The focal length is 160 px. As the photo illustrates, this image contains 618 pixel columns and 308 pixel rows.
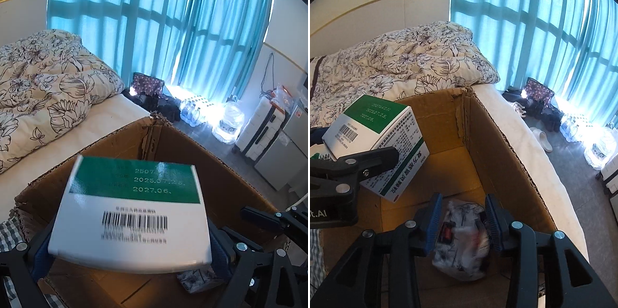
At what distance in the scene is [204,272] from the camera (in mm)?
194

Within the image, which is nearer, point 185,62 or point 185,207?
point 185,207

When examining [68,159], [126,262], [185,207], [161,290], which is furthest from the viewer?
[161,290]

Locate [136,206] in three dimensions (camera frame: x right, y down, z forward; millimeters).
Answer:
(-10, 30, 88)

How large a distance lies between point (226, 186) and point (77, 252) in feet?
0.650

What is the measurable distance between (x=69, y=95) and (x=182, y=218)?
0.370m

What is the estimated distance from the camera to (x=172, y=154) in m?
0.248

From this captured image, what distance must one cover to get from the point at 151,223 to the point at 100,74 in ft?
1.474

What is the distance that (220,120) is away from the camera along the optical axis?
1.490 metres

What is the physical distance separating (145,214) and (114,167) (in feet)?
0.119

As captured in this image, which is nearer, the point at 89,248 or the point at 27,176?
the point at 89,248

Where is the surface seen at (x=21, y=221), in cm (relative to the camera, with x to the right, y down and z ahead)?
(-12.2, 6.0, 10.2)

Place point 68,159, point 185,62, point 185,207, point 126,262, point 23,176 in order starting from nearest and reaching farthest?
point 126,262 → point 185,207 → point 68,159 → point 23,176 → point 185,62

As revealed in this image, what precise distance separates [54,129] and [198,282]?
0.421 m

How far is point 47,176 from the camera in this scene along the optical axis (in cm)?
13.5

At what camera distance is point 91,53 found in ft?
1.541

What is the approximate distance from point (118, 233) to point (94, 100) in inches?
16.63

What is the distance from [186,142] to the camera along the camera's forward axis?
218 millimetres

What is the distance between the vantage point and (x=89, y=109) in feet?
1.378

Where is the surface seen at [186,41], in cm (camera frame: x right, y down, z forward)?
(46.0, -141.5, 164.8)

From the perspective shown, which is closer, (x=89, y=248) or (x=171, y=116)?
(x=89, y=248)

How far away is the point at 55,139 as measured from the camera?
347 millimetres

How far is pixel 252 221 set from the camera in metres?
0.142
